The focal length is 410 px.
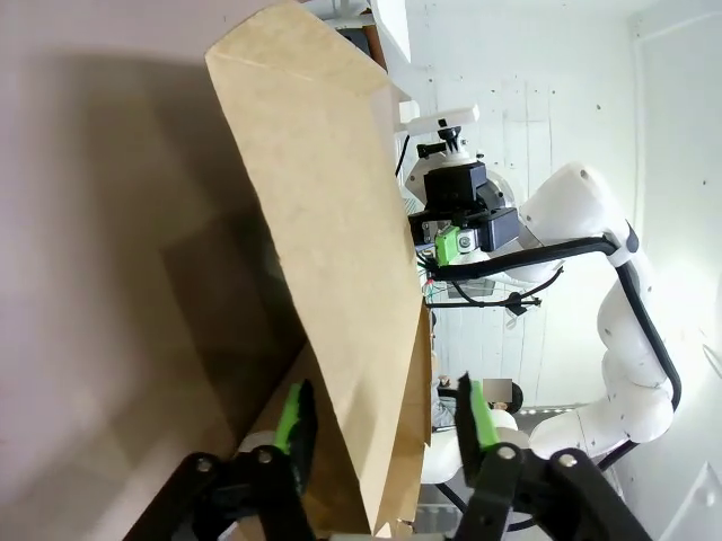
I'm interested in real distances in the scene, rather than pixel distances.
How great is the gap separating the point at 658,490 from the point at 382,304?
12.353ft

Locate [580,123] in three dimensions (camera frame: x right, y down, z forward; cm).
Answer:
(165.6, -116.5, 264.6)

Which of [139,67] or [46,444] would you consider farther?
[139,67]

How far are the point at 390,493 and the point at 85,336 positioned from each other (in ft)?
1.105

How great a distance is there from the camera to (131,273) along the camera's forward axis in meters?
0.142

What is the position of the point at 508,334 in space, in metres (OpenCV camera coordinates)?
(1.308, 0.514, 3.483)

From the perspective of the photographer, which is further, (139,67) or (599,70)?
(599,70)

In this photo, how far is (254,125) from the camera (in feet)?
0.341

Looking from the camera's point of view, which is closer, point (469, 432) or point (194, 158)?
point (469, 432)

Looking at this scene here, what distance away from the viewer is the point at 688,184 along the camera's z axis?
6.941ft

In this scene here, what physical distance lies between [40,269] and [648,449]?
3961mm

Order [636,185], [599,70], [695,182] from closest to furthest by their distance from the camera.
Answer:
1. [695,182]
2. [599,70]
3. [636,185]

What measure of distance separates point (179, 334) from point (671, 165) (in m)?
3.263

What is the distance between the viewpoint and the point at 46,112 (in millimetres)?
96

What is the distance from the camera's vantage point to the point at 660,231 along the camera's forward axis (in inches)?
101.86

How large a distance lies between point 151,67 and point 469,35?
3023 millimetres

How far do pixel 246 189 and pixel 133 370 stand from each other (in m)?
0.128

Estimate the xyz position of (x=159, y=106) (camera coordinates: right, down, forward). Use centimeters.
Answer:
(-8.8, -7.4, 15.2)

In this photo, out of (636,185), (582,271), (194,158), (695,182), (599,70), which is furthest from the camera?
(582,271)

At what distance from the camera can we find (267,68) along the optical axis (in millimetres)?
120

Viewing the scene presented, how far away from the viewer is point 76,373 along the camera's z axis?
112 mm

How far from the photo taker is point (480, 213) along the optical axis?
38.3 centimetres

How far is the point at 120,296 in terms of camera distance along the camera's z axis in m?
0.135
